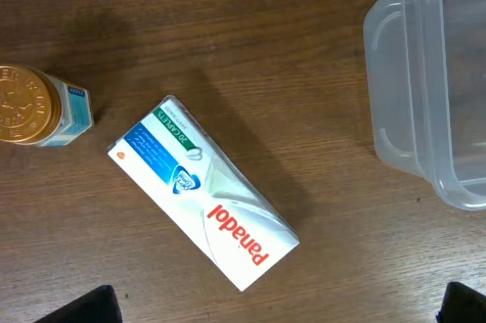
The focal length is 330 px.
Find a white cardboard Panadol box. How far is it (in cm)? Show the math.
Position in the image: (174, 162)
Edges: (139, 123), (269, 268)
Size in pixels = sqrt((269 - 139)^2 + (268 - 123)^2) = 195 px
Real size ≈ 11.9 cm
Distance from the camera = focal length * real size / size in pixels = 330 * 11.9 / 195 = 20.1 cm
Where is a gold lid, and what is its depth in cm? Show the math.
Position in the image: (14, 105)
Edges: (14, 65), (14, 142)
Size in pixels = 142 - 65 = 77 px
Real size ≈ 3.8 cm
Distance from the camera = focal length * real size / size in pixels = 330 * 3.8 / 77 = 16.3 cm
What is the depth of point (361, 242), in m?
0.25
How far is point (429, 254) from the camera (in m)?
0.26
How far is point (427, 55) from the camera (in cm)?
13.6
